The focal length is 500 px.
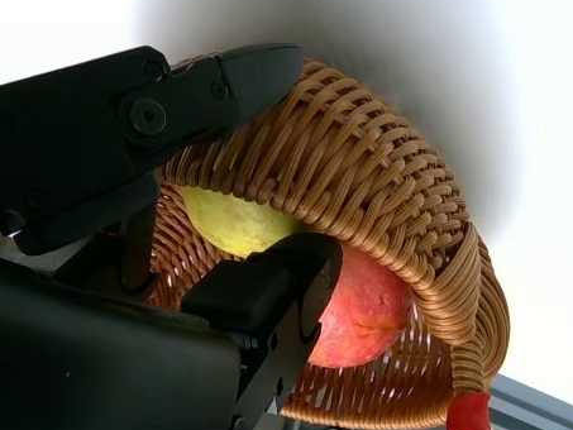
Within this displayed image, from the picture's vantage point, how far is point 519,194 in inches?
8.02

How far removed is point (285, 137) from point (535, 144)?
0.347 feet

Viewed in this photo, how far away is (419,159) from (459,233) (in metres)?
0.03

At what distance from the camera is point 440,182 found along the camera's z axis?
153mm

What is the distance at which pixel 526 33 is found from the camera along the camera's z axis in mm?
155

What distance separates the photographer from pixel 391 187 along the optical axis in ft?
0.46

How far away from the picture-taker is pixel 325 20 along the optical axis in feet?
0.55

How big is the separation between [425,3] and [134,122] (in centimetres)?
11.4

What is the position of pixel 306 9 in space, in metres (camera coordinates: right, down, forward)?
(0.007, -0.068, 0.166)

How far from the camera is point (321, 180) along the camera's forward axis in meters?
0.13

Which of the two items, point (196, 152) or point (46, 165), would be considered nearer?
point (46, 165)

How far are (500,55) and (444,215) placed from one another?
0.06 metres

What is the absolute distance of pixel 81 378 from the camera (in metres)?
0.06

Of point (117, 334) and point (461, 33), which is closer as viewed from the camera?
point (117, 334)

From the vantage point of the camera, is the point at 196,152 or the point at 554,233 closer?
the point at 196,152

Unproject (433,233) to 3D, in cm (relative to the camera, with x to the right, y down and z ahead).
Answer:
(4.2, 0.5, 14.8)

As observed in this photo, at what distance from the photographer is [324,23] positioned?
16.9 cm

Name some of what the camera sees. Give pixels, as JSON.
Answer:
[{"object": "yellow-green apple", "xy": [237, 219]}, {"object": "red apple", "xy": [363, 306]}]
